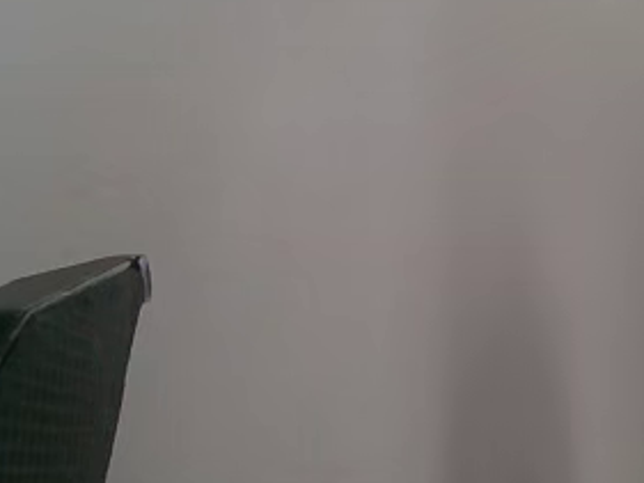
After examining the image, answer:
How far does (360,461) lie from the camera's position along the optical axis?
0.409 feet

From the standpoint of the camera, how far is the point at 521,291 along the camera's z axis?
14.4 centimetres

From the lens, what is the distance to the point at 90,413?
8.5 centimetres

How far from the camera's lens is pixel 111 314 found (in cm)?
9.0

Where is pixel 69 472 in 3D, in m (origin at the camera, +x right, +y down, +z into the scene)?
(-0.022, 0.020, 0.081)

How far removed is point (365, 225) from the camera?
0.479ft

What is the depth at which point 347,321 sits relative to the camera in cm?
13.6

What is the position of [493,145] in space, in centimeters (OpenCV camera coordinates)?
(3.1, -1.7, 16.1)

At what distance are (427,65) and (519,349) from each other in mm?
60

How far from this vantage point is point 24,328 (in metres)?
0.072

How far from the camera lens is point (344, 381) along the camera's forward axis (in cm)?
13.1

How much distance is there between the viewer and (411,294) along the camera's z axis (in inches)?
5.54

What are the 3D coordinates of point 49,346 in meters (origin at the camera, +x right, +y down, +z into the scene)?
(-0.022, 0.009, 0.076)

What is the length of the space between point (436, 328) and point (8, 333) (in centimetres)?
8.0

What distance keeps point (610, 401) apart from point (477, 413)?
0.85 inches
